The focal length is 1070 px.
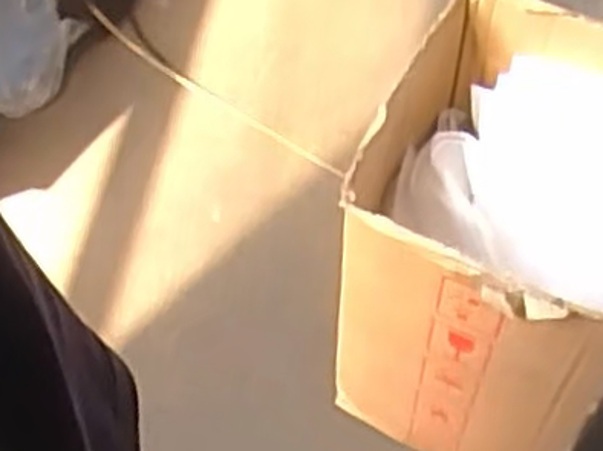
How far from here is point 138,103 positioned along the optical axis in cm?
162.6

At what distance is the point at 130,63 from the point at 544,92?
0.741m

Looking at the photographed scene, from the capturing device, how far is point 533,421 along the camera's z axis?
1.115m

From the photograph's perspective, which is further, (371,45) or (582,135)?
(371,45)

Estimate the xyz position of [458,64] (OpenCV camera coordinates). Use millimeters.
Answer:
(170, -175, 1150)

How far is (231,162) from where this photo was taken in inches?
62.76

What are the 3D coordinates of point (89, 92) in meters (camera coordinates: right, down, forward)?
(-0.329, -0.207, 1.636)

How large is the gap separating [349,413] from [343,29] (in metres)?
0.608

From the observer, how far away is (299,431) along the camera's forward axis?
1.423 metres

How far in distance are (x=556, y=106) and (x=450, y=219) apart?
16.1cm

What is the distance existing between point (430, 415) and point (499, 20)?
0.449 metres

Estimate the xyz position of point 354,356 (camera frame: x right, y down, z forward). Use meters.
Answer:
(0.058, 0.145, 1.201)

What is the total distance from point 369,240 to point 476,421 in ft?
1.049

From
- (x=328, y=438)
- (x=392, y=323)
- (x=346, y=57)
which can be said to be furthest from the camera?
(x=346, y=57)

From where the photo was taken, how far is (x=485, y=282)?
0.920m

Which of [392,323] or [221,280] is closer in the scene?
[392,323]

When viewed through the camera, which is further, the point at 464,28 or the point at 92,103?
the point at 92,103

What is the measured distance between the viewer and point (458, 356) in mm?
1072

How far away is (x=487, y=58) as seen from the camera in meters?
1.112

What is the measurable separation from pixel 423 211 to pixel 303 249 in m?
0.296

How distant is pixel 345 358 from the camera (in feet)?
3.992

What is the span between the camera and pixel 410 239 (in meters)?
0.941

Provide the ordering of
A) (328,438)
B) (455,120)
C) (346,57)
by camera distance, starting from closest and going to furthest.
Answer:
1. (455,120)
2. (328,438)
3. (346,57)
